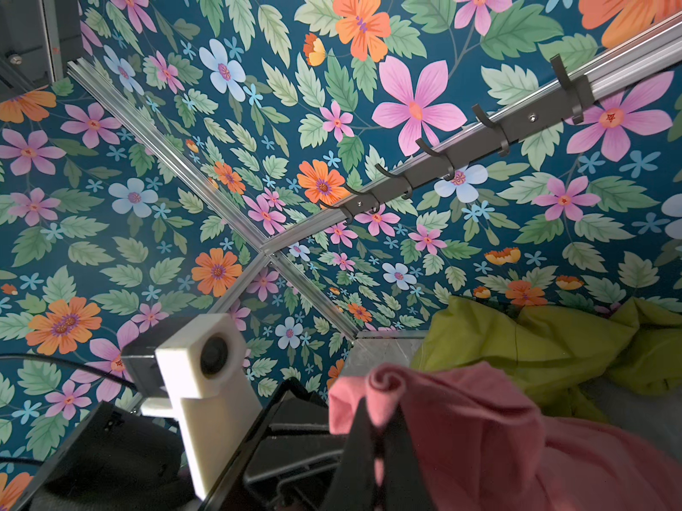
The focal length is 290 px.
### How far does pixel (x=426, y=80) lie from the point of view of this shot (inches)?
13.9

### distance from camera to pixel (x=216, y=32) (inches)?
17.9

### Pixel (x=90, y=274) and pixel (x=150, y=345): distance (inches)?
25.9

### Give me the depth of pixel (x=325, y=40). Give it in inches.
15.0

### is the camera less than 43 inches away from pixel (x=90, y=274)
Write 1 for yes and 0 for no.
1

